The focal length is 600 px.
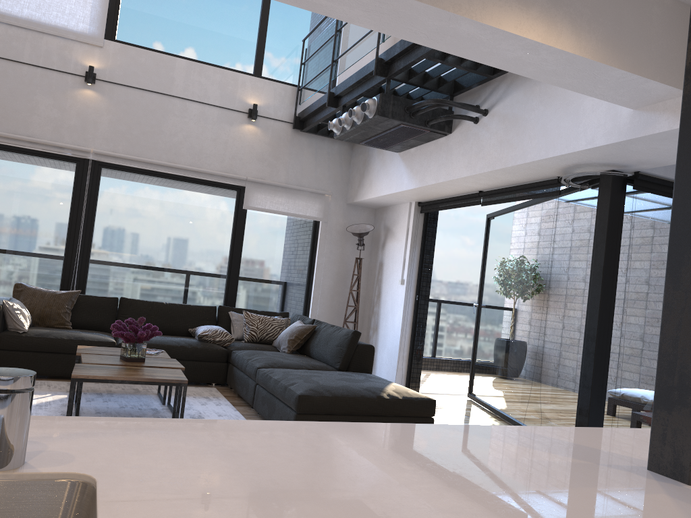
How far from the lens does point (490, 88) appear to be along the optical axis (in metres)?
4.75

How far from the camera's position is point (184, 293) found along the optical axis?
6.60m

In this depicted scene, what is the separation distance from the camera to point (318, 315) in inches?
281

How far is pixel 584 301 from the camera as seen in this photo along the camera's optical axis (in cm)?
439

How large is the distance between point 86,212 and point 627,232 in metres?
5.06

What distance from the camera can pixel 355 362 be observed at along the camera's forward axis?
4.91 m

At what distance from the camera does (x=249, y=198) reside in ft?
22.2

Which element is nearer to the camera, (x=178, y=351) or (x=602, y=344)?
(x=602, y=344)

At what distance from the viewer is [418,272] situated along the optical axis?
6514mm

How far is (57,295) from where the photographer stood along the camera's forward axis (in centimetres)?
547

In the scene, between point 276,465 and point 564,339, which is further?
point 564,339

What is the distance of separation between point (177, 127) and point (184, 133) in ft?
0.31

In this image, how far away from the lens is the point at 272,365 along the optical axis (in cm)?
469

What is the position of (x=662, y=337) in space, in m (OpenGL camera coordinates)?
(0.66, -0.15, -1.25)

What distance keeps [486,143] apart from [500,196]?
2.22ft

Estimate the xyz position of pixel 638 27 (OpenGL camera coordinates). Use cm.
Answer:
(144, 118, -294)

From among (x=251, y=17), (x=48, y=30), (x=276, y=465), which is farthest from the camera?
(x=251, y=17)

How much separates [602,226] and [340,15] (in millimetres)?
2510

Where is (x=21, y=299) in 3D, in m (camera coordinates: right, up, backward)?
(-2.89, -0.28, -5.34)

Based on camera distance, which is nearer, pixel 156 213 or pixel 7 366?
pixel 7 366

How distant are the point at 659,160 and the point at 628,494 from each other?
3.31 meters

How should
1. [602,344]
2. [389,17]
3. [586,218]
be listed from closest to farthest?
[389,17], [602,344], [586,218]

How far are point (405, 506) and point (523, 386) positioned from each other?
15.3 ft
